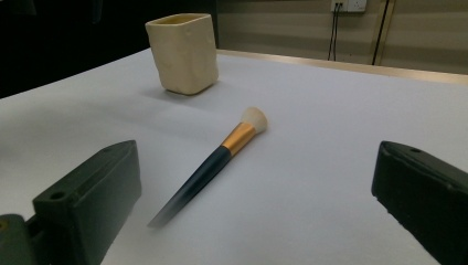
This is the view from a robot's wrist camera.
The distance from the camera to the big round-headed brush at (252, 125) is 271 mm.
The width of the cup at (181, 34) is 94 mm.
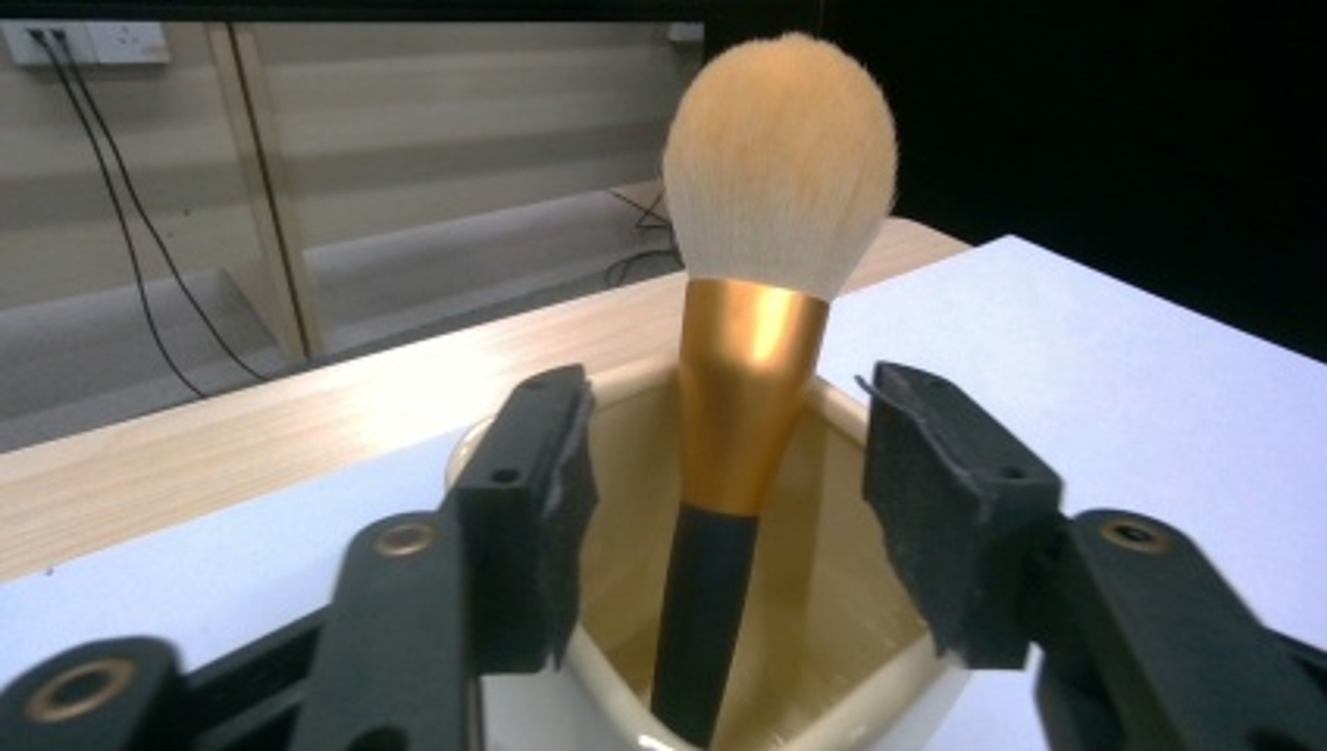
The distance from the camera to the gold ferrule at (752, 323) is 131 mm.
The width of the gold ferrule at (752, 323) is 24 mm.
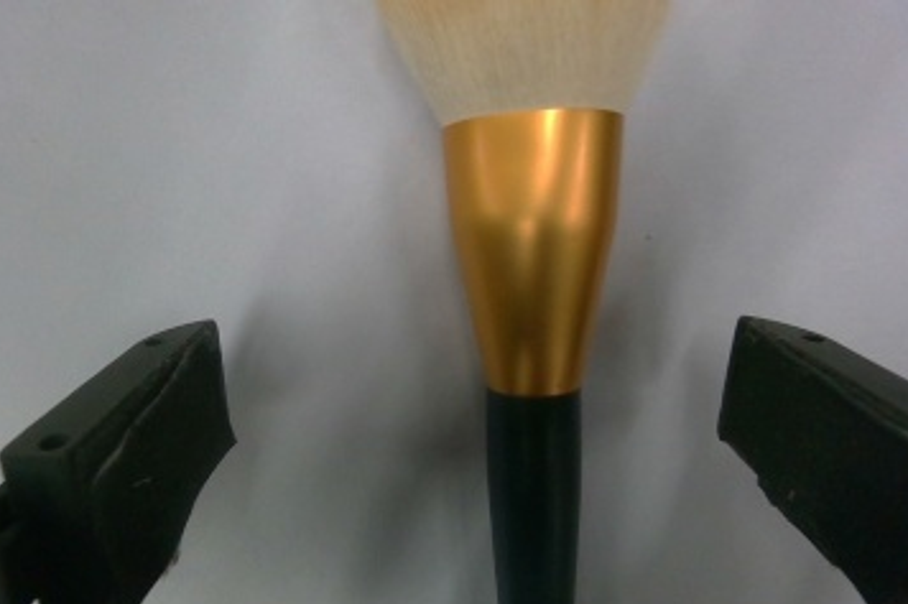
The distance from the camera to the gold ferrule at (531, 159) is 83 mm.
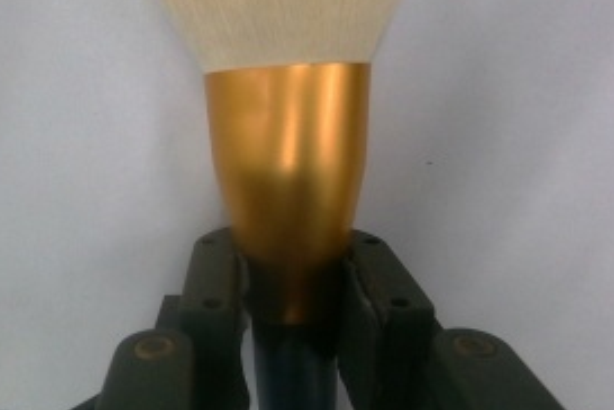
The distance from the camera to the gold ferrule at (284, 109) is 67 mm.
